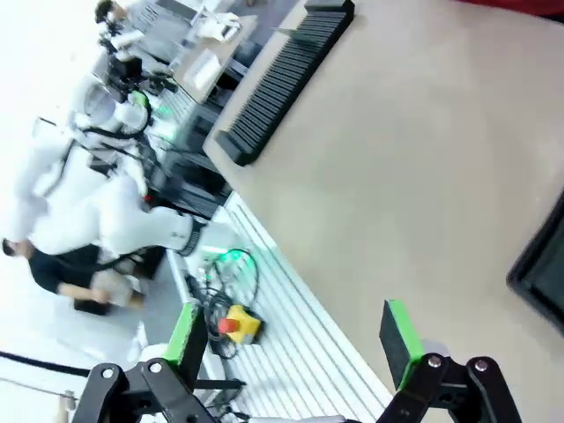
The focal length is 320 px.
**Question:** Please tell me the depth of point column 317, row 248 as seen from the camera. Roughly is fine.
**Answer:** 21 in.

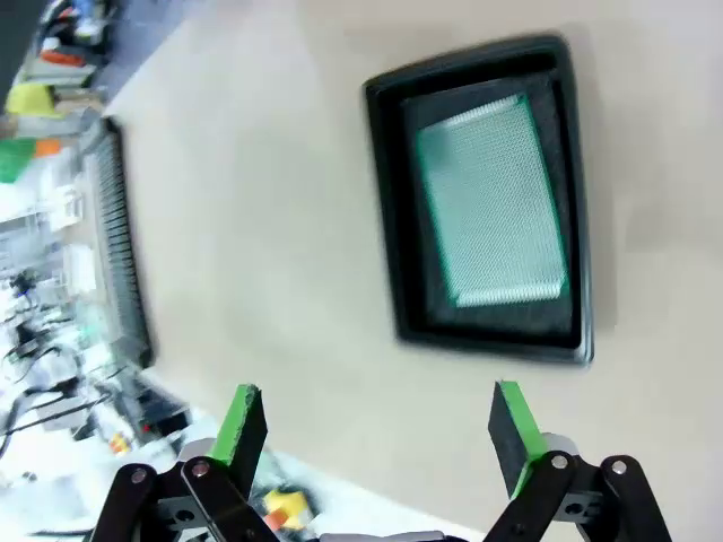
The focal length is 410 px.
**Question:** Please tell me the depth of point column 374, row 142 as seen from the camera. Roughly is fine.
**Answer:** 11 in.

